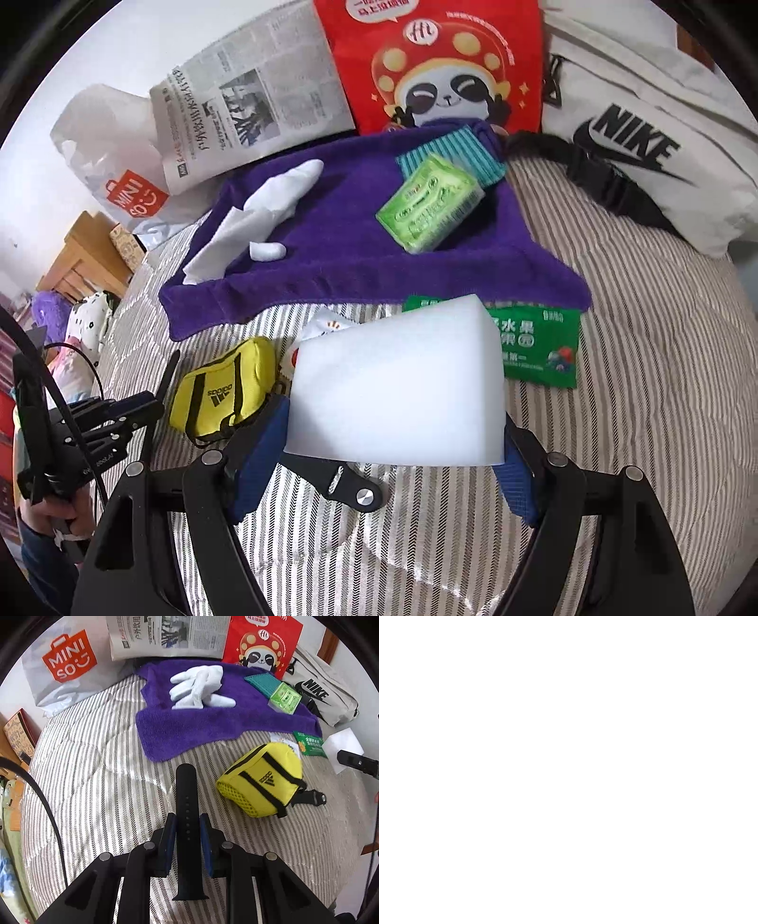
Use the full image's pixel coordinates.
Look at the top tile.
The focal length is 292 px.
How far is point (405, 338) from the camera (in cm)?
9.5
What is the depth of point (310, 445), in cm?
9.4
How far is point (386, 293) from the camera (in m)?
0.209
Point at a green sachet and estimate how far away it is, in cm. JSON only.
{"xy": [540, 351], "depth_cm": 16.6}
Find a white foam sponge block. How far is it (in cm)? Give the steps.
Location: (397, 378)
Endpoints: (392, 315), (396, 465)
Size in the image = sqrt((396 - 392)^2 + (465 - 315)^2) = 150 px
Real size: about 5.0 cm
Depth = focal length * real size / size in the image = 292 * 5.0 / 150 = 9.7 cm
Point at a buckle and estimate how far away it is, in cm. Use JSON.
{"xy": [345, 482], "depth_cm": 15.8}
